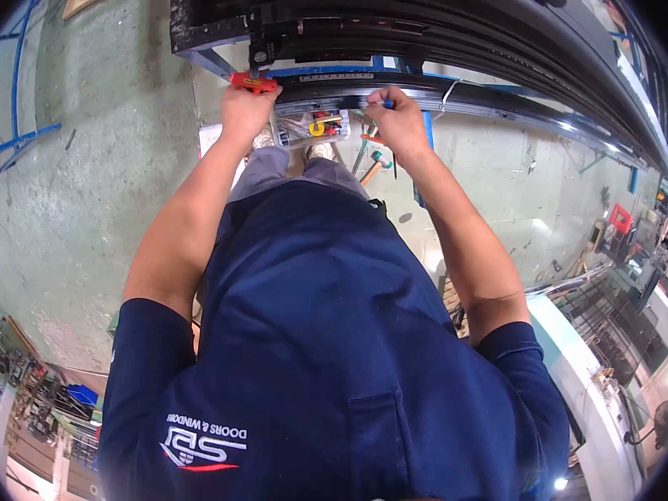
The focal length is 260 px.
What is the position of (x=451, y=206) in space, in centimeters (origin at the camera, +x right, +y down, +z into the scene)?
(15.5, -5.9, 31.2)

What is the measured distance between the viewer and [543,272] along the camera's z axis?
7.328 feet

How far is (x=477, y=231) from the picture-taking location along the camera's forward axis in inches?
11.86

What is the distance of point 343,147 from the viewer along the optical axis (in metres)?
1.229

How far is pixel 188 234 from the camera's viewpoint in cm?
26.9

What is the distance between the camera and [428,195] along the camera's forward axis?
1.096ft

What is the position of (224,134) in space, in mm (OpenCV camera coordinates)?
(-146, -160, 301)

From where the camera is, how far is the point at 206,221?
0.944 ft

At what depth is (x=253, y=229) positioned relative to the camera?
0.279 metres

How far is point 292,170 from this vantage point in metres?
1.202

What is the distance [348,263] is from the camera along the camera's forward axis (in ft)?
0.729

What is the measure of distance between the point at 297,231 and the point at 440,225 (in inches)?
8.32

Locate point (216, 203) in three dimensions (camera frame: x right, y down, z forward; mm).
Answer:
(-150, -62, 303)
